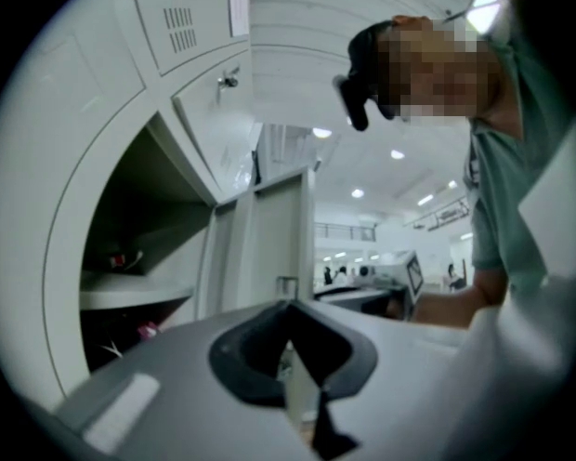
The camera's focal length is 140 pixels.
Operator: How far away does pixel 223,148 sit from the point where this was shot? Use meters. Roughly is fine. Leave out the unit.
Robot: 0.3
Operator: How far away does pixel 330,214 sit from the point where this was shot? Use meters. Roughly is fine. Leave out the unit.
Robot: 6.8
Operator: How far away does pixel 346,139 sit from the point where this was shot? Use meters. Roughly is fine. Leave out the unit.
Robot: 3.7
Operator: How far away does pixel 399,224 sit from the point where this was shot? Use meters. Roughly is fine. Leave out the unit.
Robot: 6.0
Operator: How far away does pixel 369,203 sit from the point where this was shot? Use meters. Roughly is fine. Leave out the unit.
Robot: 6.5
Operator: How far away does pixel 279,161 sit from the point where this was shot? Use meters. Roughly is fine. Leave out the unit.
Robot: 4.5
Operator: Please give distance of pixel 279,161 from pixel 346,139. Use meters. Roughly is fine. Leave out the unit.
Robot: 2.3
